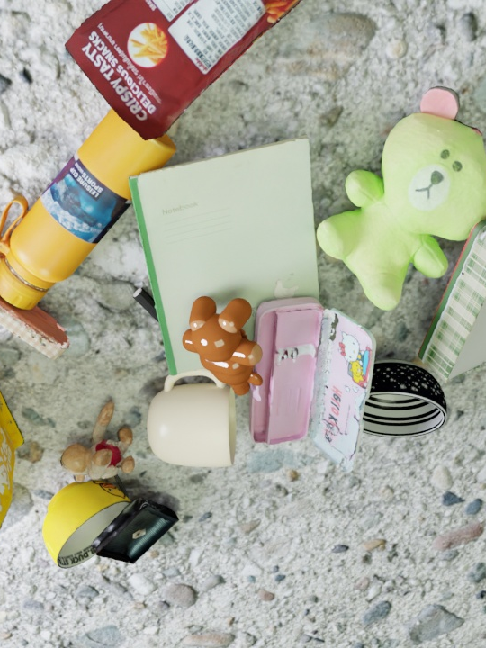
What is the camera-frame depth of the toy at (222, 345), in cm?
89.0
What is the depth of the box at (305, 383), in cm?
93.4
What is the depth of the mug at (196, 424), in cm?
96.4
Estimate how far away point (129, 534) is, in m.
1.031
